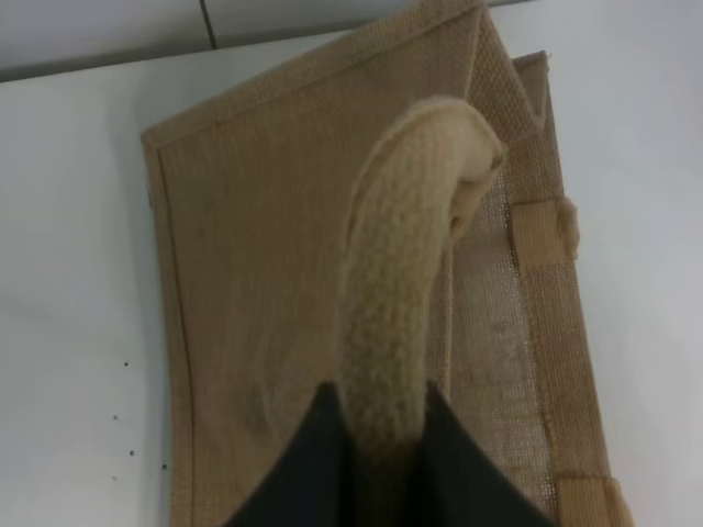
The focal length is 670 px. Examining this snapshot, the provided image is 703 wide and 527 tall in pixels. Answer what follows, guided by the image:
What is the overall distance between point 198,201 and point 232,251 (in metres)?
0.048

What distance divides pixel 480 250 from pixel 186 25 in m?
0.296

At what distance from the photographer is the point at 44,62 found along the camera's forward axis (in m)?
0.553

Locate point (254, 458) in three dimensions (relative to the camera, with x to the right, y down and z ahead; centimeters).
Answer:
(-6.6, 13.5, 45.4)

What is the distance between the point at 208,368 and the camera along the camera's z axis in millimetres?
476

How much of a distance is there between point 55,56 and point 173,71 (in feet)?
0.339

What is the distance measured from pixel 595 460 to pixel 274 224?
0.262 meters

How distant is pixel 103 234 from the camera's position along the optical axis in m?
0.508

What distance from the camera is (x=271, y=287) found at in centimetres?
45.7

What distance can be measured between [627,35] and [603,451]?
31.5 cm

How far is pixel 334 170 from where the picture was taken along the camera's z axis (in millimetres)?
434

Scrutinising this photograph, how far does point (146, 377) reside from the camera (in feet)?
1.594

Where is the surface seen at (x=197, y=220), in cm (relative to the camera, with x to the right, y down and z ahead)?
(-11.2, -2.9, 48.6)

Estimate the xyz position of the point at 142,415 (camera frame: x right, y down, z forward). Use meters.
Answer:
(-0.149, 0.111, 0.480)

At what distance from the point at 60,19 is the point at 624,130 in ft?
1.434

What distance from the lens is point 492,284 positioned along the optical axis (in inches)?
18.16

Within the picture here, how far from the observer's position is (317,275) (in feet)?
1.450

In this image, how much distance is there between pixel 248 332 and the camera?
465mm
